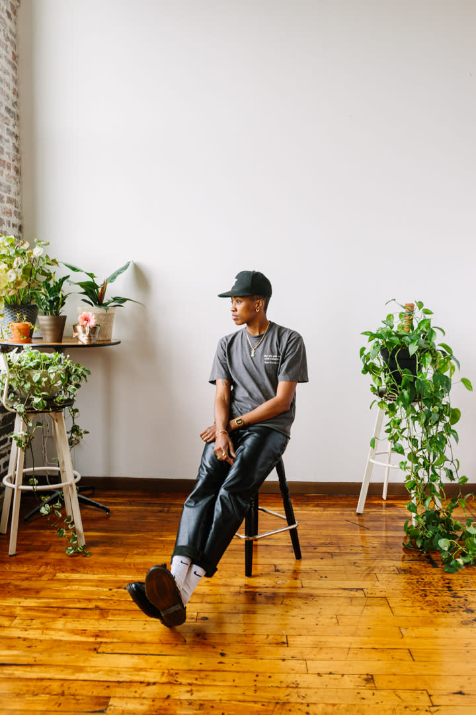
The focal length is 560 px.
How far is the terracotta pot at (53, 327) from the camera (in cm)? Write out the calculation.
Edge pixels: (37, 318), (66, 318)
True size ≈ 15.5 cm
Size in the image = 66 - 37 = 29 px
Distance from the camera = focal length · true size / size in the image = 560 · 15.5 / 29 = 299.3 cm
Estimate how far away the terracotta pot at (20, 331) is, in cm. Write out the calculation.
Edge pixels: (9, 328), (32, 328)
True size ≈ 12.2 cm
Size in the image = 32 - 9 = 23 px
Distance from the camera = focal length · true size / size in the image = 560 · 12.2 / 23 = 297.0 cm
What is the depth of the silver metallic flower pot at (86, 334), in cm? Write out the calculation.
Edge pixels: (73, 334), (98, 334)
True size ≈ 13.9 cm
Size in the image = 98 - 73 = 25 px
Distance from the camera = focal length · true size / size in the image = 560 · 13.9 / 25 = 311.4 cm
